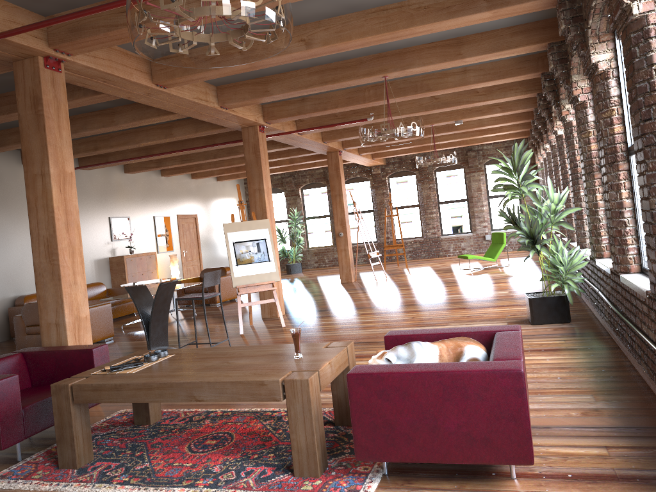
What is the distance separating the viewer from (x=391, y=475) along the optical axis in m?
3.02

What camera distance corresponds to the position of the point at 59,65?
5069 mm

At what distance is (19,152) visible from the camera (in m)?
10.5

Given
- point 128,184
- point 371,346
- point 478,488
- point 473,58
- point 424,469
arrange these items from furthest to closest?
1. point 128,184
2. point 473,58
3. point 371,346
4. point 424,469
5. point 478,488

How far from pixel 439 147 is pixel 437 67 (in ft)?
28.5

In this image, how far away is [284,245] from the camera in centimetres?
1911

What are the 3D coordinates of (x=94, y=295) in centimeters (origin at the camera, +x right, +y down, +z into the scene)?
(-472, 152, 1147)

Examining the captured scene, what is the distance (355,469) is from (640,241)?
10.1 feet

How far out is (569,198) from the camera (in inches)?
351

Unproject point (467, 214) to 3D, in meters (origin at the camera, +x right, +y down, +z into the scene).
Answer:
(4.23, -0.15, 17.22)

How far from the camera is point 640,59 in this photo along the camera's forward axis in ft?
11.2

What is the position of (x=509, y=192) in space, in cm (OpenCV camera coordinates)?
(213, -32, 666)

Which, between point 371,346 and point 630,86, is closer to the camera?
point 630,86

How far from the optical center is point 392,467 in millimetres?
3102

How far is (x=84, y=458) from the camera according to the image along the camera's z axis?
141 inches

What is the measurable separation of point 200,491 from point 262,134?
268 inches

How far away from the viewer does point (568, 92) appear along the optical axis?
652 centimetres

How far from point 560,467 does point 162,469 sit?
88.0 inches

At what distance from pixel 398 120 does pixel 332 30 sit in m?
1.50

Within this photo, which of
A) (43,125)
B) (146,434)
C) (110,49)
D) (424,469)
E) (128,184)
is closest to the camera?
(424,469)

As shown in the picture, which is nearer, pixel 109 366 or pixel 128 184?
pixel 109 366

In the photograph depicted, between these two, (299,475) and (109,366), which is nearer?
(299,475)

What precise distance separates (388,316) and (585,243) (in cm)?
281
